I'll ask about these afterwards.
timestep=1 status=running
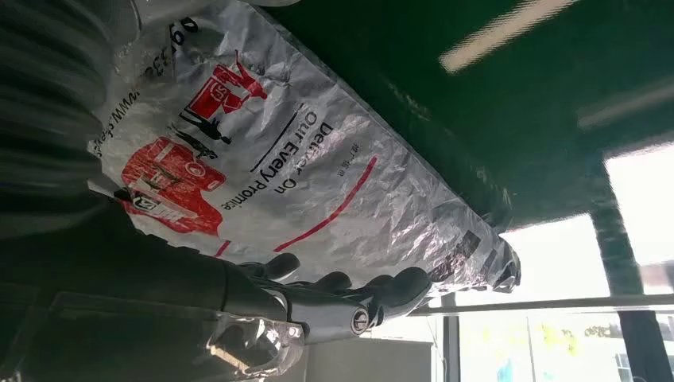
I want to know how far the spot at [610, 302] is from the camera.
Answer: roughly 44.4 cm
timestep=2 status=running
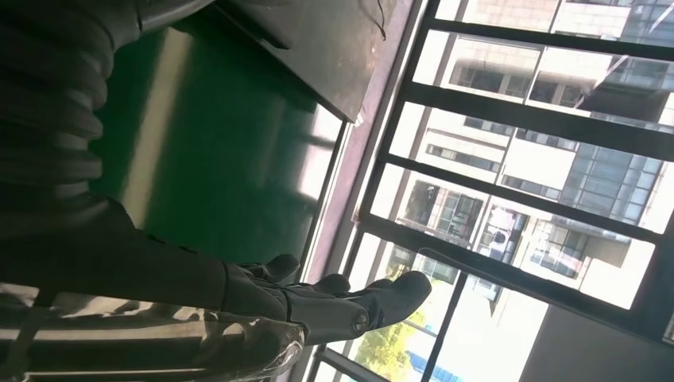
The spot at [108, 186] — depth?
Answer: roughly 33.4 cm
